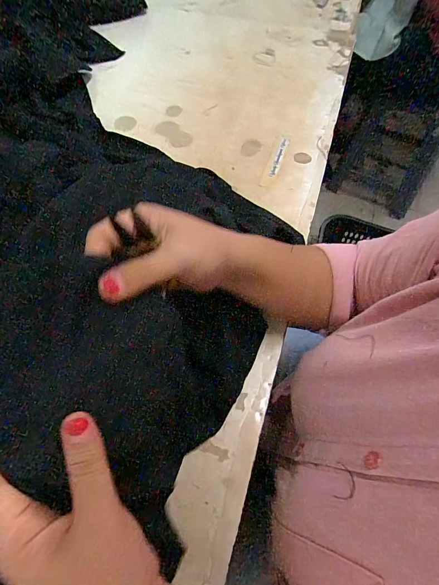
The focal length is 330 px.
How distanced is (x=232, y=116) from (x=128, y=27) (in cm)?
36.7

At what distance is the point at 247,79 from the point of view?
590mm

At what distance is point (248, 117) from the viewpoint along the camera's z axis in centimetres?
54.4

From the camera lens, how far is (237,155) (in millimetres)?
509

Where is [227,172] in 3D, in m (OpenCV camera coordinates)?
(0.012, -0.177, 0.487)

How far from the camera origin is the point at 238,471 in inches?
12.28

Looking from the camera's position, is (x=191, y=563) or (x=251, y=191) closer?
(x=191, y=563)

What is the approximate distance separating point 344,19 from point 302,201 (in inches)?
20.52

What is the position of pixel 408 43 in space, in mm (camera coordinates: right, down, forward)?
(540, -711, 944)

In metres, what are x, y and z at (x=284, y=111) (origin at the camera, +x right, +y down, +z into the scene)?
(0.108, -0.300, 0.548)

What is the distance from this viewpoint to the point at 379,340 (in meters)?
0.250

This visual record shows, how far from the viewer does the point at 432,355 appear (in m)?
0.204

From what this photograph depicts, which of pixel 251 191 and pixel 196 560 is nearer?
pixel 196 560

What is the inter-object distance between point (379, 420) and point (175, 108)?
541 millimetres

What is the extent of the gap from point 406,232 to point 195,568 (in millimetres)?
335

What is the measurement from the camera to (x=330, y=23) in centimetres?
68.7

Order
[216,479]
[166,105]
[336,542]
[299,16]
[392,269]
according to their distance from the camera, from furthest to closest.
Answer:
[299,16] → [166,105] → [216,479] → [392,269] → [336,542]

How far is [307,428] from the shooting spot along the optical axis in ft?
0.948

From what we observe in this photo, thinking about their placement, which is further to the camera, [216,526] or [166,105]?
[166,105]

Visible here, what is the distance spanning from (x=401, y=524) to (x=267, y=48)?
737 mm

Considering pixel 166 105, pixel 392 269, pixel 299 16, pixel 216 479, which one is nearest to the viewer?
pixel 392 269

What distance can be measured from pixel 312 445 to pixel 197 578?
145 mm

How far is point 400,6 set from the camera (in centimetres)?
87.9
